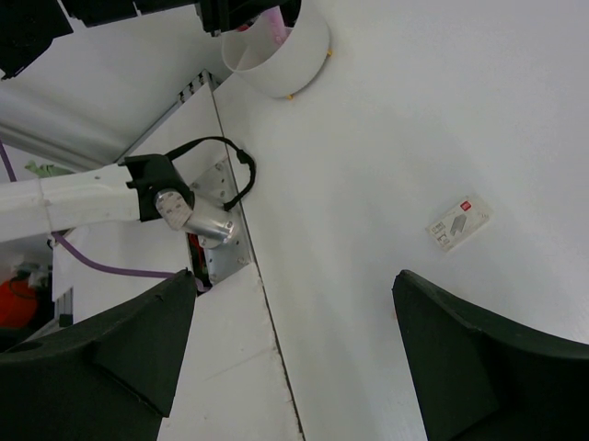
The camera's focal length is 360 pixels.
If the gripper moves 0.75 m straight forward, do its fingertips undershoot the position level with the white tub at (294, 55)? Return JSON.
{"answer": false}
Does the whitish eraser at (457, 223) fall outside a 0.5 m radius around the gripper's fingertips? Return JSON.
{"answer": false}
To put the whitish eraser at (457, 223) where the white tub at (294, 55) is, should it go right or left in the photo? Return JSON.
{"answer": "left"}
The white tub at (294, 55) doesn't move. Which direction in the frame, up or down, does the whitish eraser at (457, 223) have to travel to reach it? Return JSON.
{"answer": "up"}
